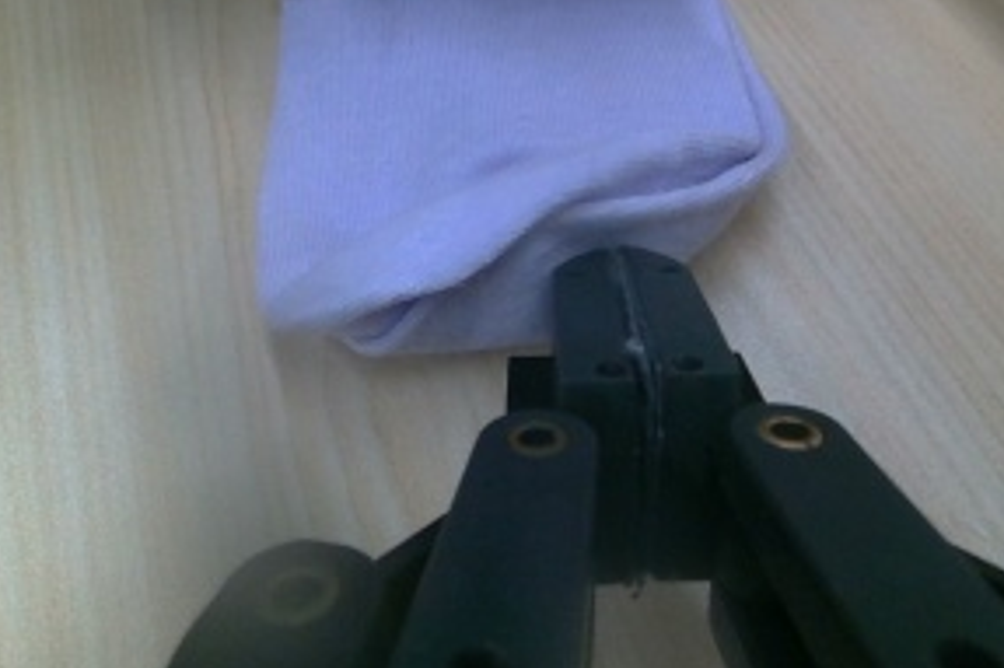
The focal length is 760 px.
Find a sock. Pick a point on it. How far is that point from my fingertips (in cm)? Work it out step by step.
Where the fingertips would meet: at (608, 312), depth ≈ 11.2 cm
Sock: at (526, 120), depth ≈ 10.5 cm
Ahead = object depth - fingertip depth = 10.5 - 11.2 = -0.7 cm
Right of the fingertips ≈ -1.2 cm
Down from the fingertips ≈ -2.7 cm
Total distance = √(ahead² + right² + down²) = √((-0.7)² + (-1.2)² + (-2.7)²) = 3.0 cm
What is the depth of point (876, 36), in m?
0.138
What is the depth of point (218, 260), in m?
0.127
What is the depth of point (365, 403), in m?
0.114
